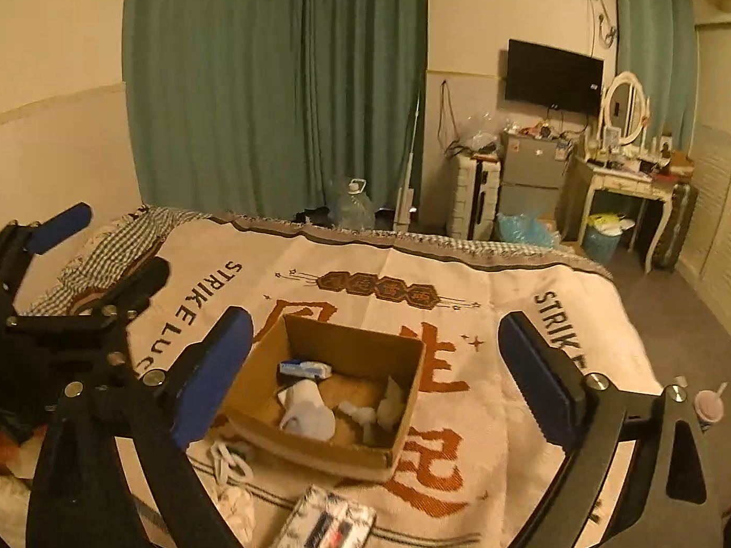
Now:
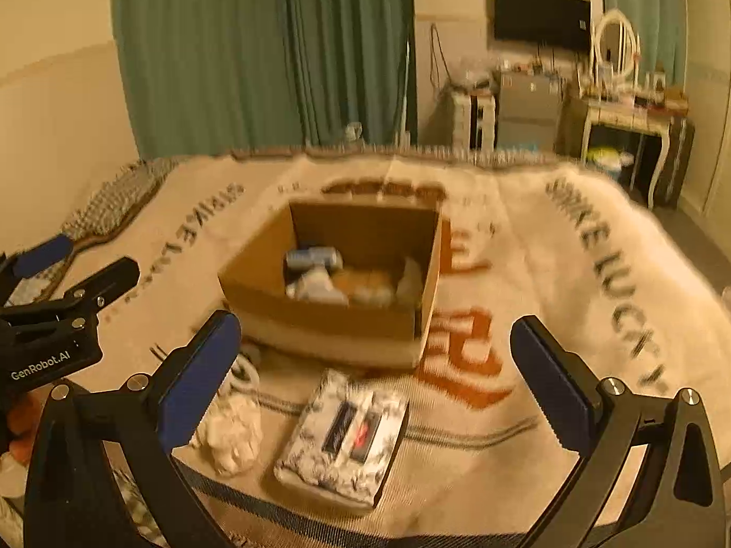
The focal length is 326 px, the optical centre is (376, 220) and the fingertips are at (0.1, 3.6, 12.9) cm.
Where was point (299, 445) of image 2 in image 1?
[286, 541]
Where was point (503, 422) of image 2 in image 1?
[456, 530]
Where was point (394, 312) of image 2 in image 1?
[370, 455]
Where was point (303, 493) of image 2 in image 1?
out of view
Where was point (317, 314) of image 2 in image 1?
[303, 444]
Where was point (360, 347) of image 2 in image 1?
[339, 466]
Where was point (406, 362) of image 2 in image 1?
[378, 479]
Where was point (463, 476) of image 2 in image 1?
out of view
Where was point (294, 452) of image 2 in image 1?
[282, 545]
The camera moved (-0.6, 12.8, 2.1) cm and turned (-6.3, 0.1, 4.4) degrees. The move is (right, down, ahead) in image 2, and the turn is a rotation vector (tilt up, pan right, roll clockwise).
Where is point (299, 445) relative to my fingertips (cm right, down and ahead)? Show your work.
In image 1: (286, 541)
Lens distortion: too large to triangulate
Depth ≈ 20.9 cm
Right of the camera ≈ -6.1 cm
Down from the camera ≈ 18.0 cm
Offset = (right, down, depth) − fingertips = (-6.1, 18.0, 20.9) − (0.1, 3.6, 12.9) = (-6.2, 14.4, 8.0) cm
Between the fingers? no
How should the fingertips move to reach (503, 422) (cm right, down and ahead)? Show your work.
In image 1: (456, 530)
Lens distortion: too large to triangulate
Depth ≈ 25.2 cm
Right of the camera ≈ 12.3 cm
Down from the camera ≈ 19.5 cm
Offset = (right, down, depth) − fingertips = (12.3, 19.5, 25.2) − (0.1, 3.6, 12.9) = (12.2, 15.9, 12.3) cm
Between the fingers? no
